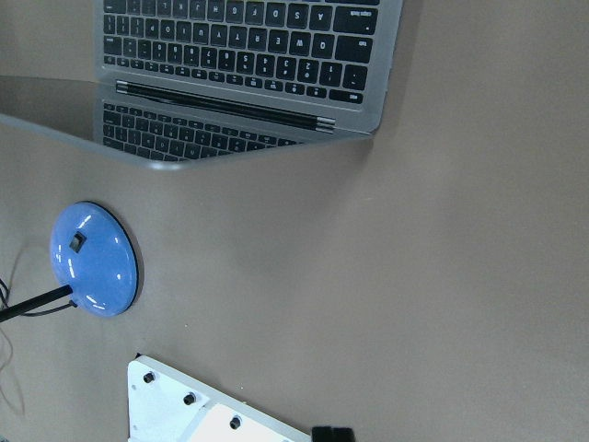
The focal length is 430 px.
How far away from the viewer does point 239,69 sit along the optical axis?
1.135 ft

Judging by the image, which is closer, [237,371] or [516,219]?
[516,219]

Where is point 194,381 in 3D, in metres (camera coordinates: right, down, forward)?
(-0.111, 0.178, 0.467)

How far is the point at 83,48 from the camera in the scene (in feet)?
1.452

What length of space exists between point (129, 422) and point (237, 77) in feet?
1.527

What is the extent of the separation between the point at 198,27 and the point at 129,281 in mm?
280

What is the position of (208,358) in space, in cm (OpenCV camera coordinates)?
(-9.3, 14.9, 45.5)

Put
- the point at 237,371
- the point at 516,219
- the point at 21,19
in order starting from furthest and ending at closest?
the point at 21,19, the point at 237,371, the point at 516,219

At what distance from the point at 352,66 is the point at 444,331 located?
8.17 inches

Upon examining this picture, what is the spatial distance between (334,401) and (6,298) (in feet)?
1.758

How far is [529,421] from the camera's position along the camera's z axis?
30.6cm

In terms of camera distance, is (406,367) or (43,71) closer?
(406,367)

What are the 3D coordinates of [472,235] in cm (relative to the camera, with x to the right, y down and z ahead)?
(12.3, 1.1, 29.7)

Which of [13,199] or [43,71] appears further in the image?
[13,199]

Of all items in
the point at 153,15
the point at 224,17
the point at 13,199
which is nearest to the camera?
the point at 224,17

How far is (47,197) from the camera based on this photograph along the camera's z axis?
532 millimetres

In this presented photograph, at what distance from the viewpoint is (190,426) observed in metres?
0.470

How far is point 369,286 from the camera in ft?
1.128

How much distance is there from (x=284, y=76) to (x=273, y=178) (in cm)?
8.4

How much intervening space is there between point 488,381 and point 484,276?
8.2 centimetres

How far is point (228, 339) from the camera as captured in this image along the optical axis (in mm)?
434

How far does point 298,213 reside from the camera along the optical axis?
361 mm

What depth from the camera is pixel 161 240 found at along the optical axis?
1.475 ft
